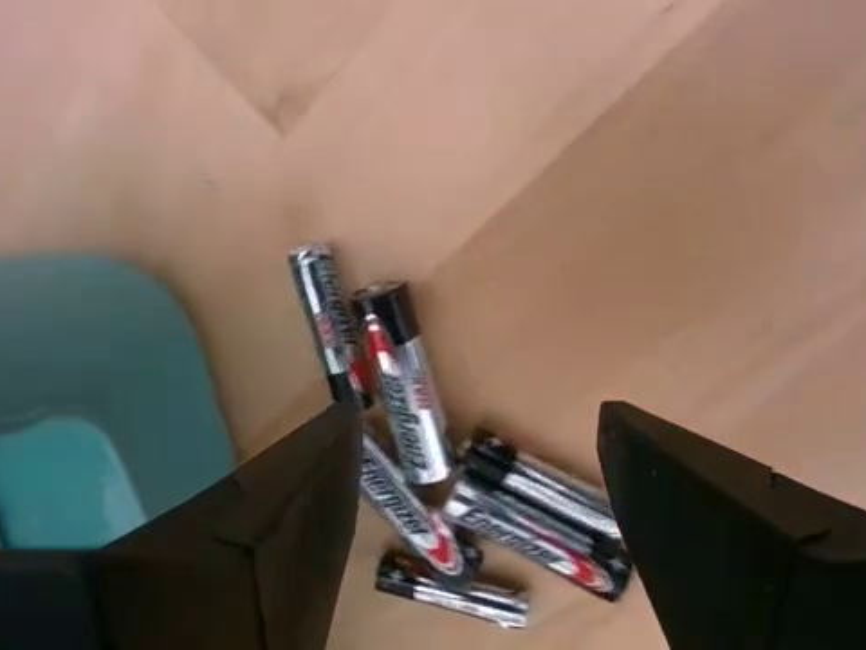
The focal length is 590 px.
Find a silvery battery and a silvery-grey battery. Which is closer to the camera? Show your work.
Silvery battery: pixel (493, 603), depth ≈ 15.8 cm
Silvery-grey battery: pixel (381, 300), depth ≈ 13.1 cm
Compare the depths: 13.1 < 15.8
Closer to the camera: silvery-grey battery
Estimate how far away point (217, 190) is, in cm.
14.0
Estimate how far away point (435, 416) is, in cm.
14.0
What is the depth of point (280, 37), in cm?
12.5
